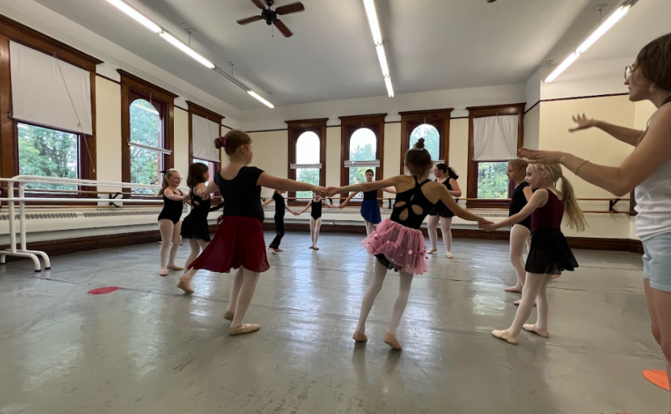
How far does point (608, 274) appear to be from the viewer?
3.73 m

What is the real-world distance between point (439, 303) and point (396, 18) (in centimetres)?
467

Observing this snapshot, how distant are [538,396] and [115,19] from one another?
729cm

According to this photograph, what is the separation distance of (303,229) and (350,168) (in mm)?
2445

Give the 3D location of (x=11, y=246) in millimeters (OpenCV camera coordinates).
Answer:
(-4140, 506, 3827)

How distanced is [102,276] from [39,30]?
4398mm

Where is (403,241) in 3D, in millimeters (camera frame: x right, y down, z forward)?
(404, 206, 1702)

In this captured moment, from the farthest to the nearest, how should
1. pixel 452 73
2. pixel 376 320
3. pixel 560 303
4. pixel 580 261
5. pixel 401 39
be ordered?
pixel 452 73
pixel 401 39
pixel 580 261
pixel 560 303
pixel 376 320

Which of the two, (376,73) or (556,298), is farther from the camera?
(376,73)

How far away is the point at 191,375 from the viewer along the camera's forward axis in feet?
4.83

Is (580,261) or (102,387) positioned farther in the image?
(580,261)

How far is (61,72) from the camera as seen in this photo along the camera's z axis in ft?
16.8

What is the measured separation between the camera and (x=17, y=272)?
11.7 feet

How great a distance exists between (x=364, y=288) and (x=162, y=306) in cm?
181

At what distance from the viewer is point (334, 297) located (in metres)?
2.68

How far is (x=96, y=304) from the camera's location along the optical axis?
246 cm

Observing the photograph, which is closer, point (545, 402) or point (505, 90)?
point (545, 402)

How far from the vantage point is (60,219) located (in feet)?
15.4

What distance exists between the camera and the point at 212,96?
29.0 ft

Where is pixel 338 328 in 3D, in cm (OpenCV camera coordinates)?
(2, 85, 202)

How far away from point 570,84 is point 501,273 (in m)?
5.17

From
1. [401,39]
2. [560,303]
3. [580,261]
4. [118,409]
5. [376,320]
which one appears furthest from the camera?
[401,39]

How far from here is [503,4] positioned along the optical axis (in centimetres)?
443
